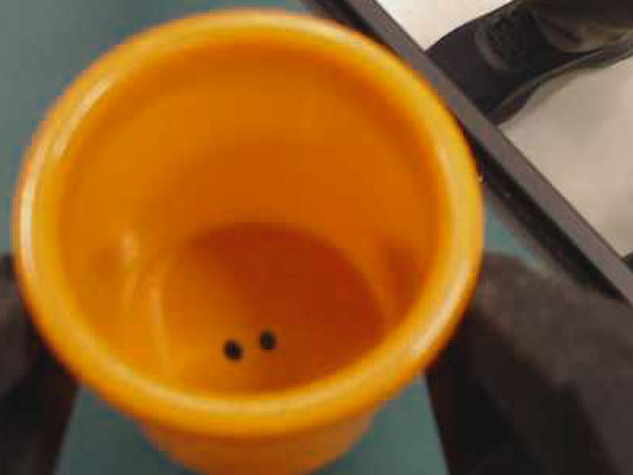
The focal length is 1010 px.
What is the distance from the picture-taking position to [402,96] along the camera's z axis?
0.13 meters

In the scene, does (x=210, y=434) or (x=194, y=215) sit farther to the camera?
(x=194, y=215)

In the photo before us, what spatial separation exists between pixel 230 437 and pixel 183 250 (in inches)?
2.17

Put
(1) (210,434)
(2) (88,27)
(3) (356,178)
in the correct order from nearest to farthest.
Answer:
(1) (210,434) → (3) (356,178) → (2) (88,27)

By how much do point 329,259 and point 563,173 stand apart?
2.921 ft

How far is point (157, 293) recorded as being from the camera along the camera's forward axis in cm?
15.6

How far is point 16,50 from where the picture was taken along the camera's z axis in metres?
0.21

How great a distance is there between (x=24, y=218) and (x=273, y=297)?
53mm

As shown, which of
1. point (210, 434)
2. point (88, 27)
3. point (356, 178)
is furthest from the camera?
point (88, 27)

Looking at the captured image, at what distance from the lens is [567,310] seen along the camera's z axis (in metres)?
0.11

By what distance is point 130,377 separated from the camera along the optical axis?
10.8 cm

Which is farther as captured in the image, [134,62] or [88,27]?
[88,27]

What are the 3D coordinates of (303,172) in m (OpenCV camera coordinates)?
(-0.002, -0.010, 0.151)

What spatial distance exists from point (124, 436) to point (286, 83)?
77 millimetres

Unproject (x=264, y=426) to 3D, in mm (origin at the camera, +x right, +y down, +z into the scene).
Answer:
(-5, 20, 106)

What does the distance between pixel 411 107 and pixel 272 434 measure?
0.148ft

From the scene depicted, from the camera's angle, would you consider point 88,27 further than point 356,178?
Yes

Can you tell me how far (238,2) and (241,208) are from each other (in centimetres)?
8.4

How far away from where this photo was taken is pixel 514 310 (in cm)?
10.9

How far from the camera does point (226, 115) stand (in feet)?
0.47

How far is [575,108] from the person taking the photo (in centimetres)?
104.6

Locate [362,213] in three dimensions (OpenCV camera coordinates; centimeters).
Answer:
(0.7, -0.4, 14.9)

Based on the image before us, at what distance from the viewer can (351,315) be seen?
6.20 inches
